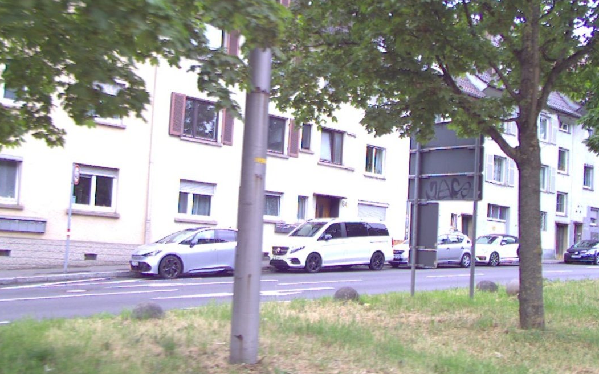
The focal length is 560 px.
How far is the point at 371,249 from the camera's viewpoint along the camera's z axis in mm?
21646

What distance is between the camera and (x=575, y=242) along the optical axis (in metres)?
32.7

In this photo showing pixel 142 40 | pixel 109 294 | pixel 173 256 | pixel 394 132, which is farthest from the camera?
pixel 173 256

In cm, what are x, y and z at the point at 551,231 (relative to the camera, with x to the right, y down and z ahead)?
(1649, 291, 3828)

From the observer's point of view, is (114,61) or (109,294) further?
(109,294)

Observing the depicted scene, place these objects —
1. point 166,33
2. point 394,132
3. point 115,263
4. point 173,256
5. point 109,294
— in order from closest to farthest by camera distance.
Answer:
1. point 166,33
2. point 394,132
3. point 109,294
4. point 173,256
5. point 115,263

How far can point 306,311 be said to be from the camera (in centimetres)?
838

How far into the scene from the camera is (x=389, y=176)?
2872 cm

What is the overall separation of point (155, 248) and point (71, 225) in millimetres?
3824

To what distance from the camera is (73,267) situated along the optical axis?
16.3 meters

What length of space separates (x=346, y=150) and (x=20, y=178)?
45.7 feet

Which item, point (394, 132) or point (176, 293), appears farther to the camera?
point (176, 293)

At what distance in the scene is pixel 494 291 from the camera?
11.8 m

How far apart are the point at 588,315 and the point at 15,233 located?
1537 cm

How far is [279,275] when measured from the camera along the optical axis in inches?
631

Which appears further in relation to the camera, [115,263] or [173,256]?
[115,263]

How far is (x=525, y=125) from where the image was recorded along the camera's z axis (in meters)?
7.52

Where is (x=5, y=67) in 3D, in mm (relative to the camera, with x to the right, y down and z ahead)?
(-2874, -1129, 5335)

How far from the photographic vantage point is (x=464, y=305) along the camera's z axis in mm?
9307

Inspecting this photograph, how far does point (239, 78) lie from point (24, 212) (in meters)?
14.5

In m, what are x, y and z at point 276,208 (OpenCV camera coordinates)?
(-0.98, 0.84, 23.31)

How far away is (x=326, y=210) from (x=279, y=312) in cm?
1742

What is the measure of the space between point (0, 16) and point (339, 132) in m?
23.4
